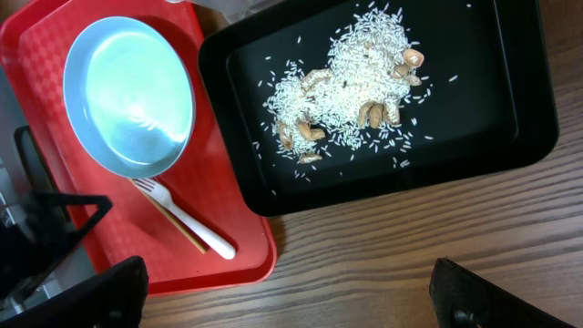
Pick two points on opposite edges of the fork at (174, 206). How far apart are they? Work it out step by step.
Physical size ~ 15.7 cm
Endpoints: (140, 178), (234, 255)
Size in the image = sqrt((234 - 140)**2 + (255 - 178)**2) = 122 px
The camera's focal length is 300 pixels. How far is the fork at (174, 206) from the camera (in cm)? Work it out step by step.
Distance from the camera = focal length * physical size / size in the image = 300 * 15.7 / 122 = 38.6 cm
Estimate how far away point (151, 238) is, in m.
0.41
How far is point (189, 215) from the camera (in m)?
0.38
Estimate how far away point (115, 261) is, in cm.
44.0
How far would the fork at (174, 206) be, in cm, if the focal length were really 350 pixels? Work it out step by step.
Distance from the camera = focal length * physical size / size in the image = 350 * 15.7 / 122 = 45.0 cm
